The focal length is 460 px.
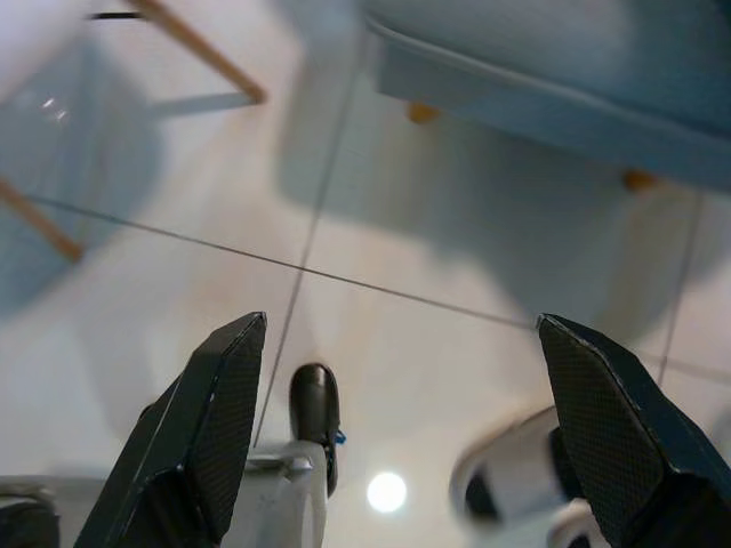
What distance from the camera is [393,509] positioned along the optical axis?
26.08 inches

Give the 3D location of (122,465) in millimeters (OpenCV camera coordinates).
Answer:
(-36, 30, 70)

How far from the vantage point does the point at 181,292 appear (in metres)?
0.67

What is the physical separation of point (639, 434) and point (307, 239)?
0.62 meters

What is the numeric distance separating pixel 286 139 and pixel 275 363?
0.33m

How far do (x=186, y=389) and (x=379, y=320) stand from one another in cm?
60.2

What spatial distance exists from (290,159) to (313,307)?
0.22 metres

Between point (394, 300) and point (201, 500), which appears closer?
point (201, 500)

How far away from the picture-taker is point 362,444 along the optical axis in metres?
0.67

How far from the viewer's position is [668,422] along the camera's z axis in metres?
0.07

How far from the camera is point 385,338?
2.218 feet

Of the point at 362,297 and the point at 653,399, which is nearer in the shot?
the point at 653,399

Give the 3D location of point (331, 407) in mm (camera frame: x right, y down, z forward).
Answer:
(-45, 194, 644)

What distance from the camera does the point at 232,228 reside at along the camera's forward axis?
2.209ft

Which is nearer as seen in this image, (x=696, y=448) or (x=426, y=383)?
(x=696, y=448)

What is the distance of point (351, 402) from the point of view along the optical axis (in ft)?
2.19

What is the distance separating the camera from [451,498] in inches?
26.24

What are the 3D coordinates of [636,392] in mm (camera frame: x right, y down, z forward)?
(46, 21, 77)

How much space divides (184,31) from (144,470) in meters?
0.55

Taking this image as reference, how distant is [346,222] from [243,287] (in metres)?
0.18

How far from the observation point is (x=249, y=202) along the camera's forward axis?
676 millimetres
